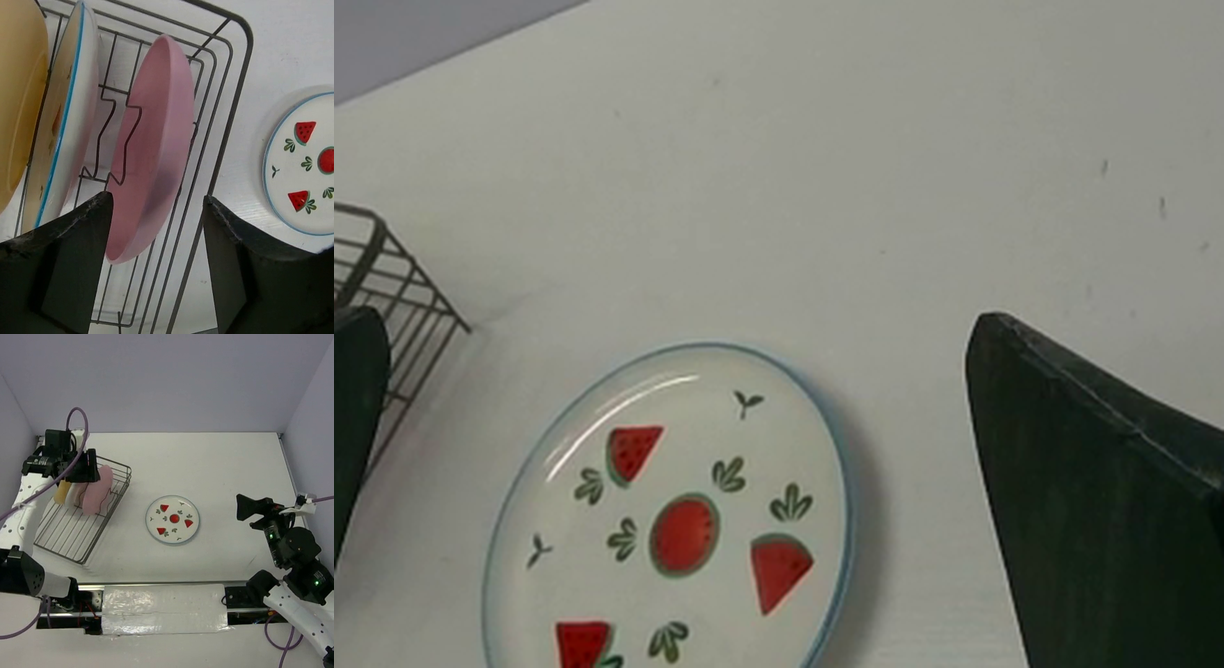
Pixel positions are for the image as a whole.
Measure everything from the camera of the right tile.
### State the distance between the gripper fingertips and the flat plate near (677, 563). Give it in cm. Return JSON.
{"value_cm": 36.3}

